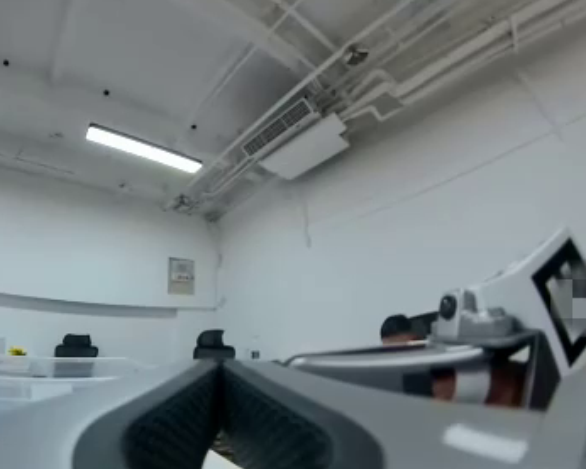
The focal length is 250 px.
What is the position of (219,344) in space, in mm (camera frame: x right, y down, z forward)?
(-567, 919, 1950)

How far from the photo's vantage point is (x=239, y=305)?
343.4 centimetres

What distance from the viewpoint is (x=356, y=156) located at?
2.86 m

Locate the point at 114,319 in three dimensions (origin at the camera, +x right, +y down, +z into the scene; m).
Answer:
(-2.122, 1.085, 2.519)

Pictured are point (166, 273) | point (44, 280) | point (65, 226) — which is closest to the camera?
point (44, 280)

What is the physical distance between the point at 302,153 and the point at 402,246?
1.32 meters

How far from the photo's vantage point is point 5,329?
1.51m

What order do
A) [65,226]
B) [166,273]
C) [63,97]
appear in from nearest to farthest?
[63,97]
[65,226]
[166,273]

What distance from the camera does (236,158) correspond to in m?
3.13

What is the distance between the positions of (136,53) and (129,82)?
1.053 feet

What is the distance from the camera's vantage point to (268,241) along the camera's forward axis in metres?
3.36

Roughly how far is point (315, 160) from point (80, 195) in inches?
117.11

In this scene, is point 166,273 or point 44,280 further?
point 166,273

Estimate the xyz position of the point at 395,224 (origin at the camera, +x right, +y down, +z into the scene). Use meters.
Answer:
(0.976, -0.094, 2.497)

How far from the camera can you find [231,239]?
3.80 m

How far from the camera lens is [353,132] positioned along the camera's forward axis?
2923mm

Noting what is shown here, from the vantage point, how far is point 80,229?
2.42 m

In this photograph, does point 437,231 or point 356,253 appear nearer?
point 437,231

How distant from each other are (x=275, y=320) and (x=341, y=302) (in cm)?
87.2

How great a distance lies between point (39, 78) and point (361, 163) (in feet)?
11.15

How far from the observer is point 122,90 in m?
1.91

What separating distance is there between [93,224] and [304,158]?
2.71m
